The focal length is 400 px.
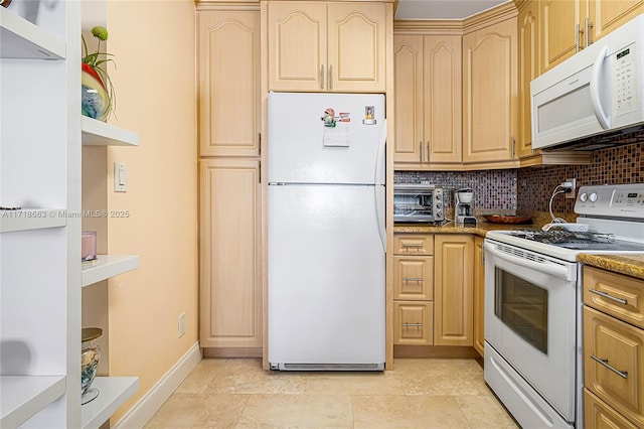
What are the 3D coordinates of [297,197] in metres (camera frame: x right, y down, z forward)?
(-0.15, -0.10, 2.36)

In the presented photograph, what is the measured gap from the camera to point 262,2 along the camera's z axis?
7.89 ft

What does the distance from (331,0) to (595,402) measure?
7.82 ft

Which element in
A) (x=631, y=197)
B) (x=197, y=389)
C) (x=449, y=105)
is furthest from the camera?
(x=449, y=105)

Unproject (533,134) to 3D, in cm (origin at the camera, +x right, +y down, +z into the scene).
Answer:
(121, -46, 227)

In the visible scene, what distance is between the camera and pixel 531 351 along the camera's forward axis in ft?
5.59

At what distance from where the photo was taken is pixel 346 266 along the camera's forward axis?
93.5 inches

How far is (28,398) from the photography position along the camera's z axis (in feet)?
2.44

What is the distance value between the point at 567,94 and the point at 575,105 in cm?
9

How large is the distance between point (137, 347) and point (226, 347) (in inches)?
37.2

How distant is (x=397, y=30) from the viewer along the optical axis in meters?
2.84

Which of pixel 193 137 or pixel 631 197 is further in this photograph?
pixel 193 137

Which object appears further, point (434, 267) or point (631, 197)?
point (434, 267)

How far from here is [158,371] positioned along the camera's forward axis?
6.58 ft

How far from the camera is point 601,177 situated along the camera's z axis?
2213 millimetres

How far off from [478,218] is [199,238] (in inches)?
82.6

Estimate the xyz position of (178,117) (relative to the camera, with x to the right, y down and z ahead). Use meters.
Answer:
(-0.82, -0.56, 2.27)

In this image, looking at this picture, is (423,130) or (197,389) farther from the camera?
(423,130)

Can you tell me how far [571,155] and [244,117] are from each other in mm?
2016

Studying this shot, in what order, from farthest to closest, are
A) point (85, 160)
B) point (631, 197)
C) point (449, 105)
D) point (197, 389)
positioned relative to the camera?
point (449, 105)
point (197, 389)
point (631, 197)
point (85, 160)

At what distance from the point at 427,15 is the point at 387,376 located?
2.42 meters

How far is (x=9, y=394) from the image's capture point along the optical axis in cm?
77

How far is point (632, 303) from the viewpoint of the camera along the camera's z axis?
3.89ft
